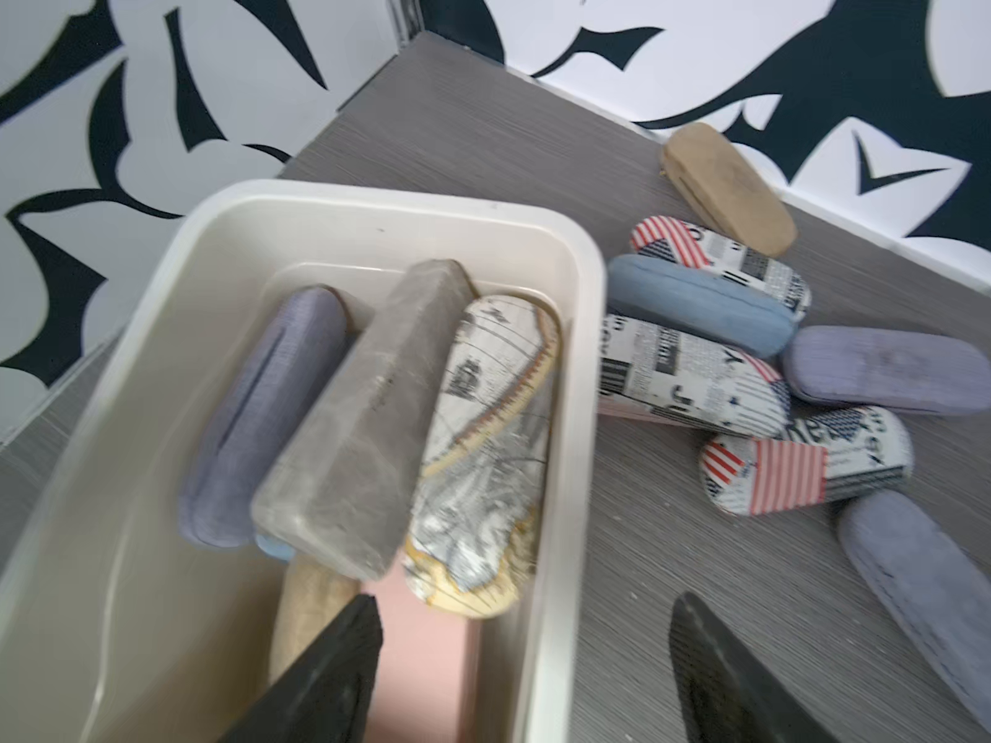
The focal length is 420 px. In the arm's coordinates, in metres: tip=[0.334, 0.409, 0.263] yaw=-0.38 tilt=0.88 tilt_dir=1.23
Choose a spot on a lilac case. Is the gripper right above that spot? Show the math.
Lilac case: pixel (911, 373)
Where the gripper would land: (543, 596)
Offset right in the image ≈ 0.290 m
Offset up in the image ≈ 0.145 m
Image right, in the arm's axes = (cos(yaw), sin(yaw)) = (cos(-0.38), sin(-0.38)) = (0.929, -0.371)
Image up, in the arm's axes = (-sin(yaw), cos(yaw)) = (0.371, 0.929)
Move = offset right × image right + offset up × image up = 0.290 × (0.929, -0.371) + 0.145 × (0.371, 0.929) = (0.323, 0.027) m
Target = tip + move = (0.334, 0.409) + (0.323, 0.027) = (0.657, 0.436) m
Distance to move = √(0.323² + 0.027²) = 0.324 m
Lined up (within 0.02 m)? 0.324 ≥ 0.02, so no
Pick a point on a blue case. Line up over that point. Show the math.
Blue case: pixel (672, 295)
Where the gripper would land: (543, 596)
Offset right in the image ≈ 0.101 m
Offset up in the image ≈ 0.199 m
Image right, in the arm's axes = (cos(yaw), sin(yaw)) = (cos(-0.38), sin(-0.38)) = (0.929, -0.371)
Image up, in the arm's axes = (-sin(yaw), cos(yaw)) = (0.371, 0.929)
Move = offset right × image right + offset up × image up = 0.101 × (0.929, -0.371) + 0.199 × (0.371, 0.929) = (0.168, 0.147) m
Target = tip + move = (0.334, 0.409) + (0.168, 0.147) = (0.502, 0.556) m
Distance to move = √(0.168² + 0.147²) = 0.223 m
Lined up already (within 0.02 m)? 0.223 ≥ 0.02, so no
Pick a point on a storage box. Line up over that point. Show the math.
Storage box: pixel (118, 646)
Where the gripper would land: (543, 596)
Offset right in the image ≈ -0.198 m
Offset up in the image ≈ -0.023 m
Image right, in the arm's axes = (cos(yaw), sin(yaw)) = (cos(-0.38), sin(-0.38)) = (0.929, -0.371)
Image up, in the arm's axes = (-sin(yaw), cos(yaw)) = (0.371, 0.929)
Move = offset right × image right + offset up × image up = -0.198 × (0.929, -0.371) + (-0.023) × (0.371, 0.929) = (-0.192, 0.052) m
Target = tip + move = (0.334, 0.409) + (-0.192, 0.052) = (0.142, 0.461) m
Distance to move = √((-0.192)² + 0.052²) = 0.199 m
Lined up already (within 0.02 m)? 0.199 ≥ 0.02, so no
